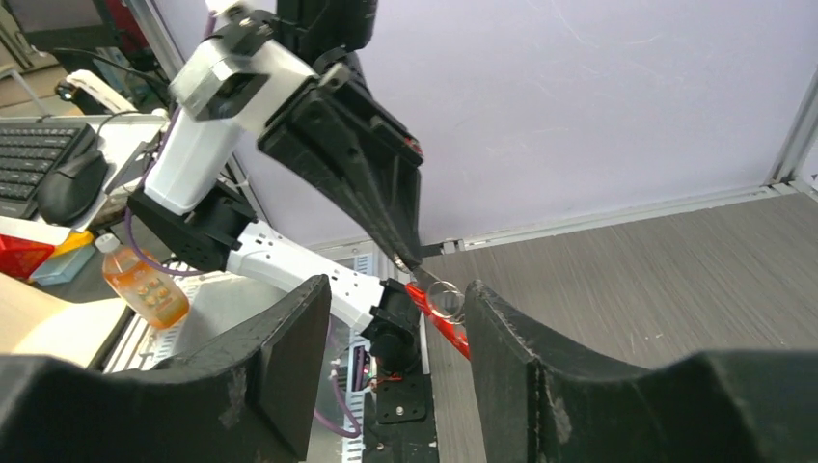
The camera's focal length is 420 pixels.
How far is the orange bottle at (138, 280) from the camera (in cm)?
73.6
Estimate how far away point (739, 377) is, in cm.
3.4
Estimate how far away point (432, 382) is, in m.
0.610
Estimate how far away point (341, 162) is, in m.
0.264
